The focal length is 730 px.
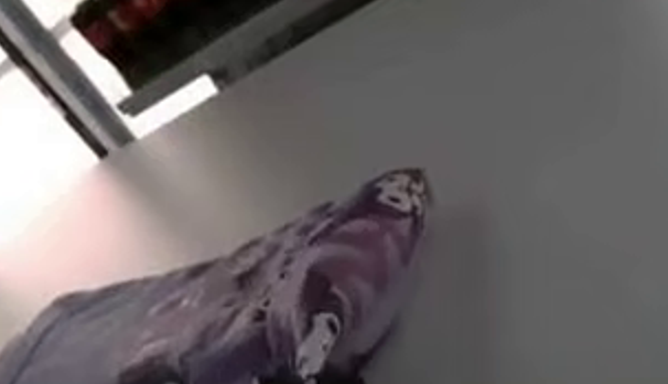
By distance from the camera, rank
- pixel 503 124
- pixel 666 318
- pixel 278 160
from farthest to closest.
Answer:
pixel 278 160
pixel 503 124
pixel 666 318

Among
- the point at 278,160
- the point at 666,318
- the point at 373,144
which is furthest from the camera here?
the point at 278,160

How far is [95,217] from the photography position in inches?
23.55

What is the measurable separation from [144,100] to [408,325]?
1.186 meters

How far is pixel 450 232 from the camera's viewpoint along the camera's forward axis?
282mm

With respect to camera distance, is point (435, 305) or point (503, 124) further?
point (503, 124)

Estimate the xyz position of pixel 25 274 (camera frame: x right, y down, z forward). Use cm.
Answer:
(-26.4, 7.1, 60.6)

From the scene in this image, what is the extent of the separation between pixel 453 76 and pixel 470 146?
0.076 meters

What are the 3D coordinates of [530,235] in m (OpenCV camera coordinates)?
(0.067, 0.015, 0.254)

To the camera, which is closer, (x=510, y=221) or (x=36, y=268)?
(x=510, y=221)

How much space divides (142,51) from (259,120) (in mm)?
876

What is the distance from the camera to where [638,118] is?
0.876 ft

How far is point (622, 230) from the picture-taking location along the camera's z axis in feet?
0.751

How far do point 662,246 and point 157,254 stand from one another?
316 millimetres

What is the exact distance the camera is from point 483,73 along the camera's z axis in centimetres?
36.9

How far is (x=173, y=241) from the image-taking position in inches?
17.86

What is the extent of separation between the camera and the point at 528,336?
219 millimetres

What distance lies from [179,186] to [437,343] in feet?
1.056

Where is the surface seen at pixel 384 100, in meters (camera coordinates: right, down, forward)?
(0.028, -0.051, 0.419)

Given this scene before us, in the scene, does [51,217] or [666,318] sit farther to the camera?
[51,217]

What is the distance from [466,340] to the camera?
0.233 meters

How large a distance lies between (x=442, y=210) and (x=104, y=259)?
298 millimetres

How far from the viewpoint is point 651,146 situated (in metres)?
0.251
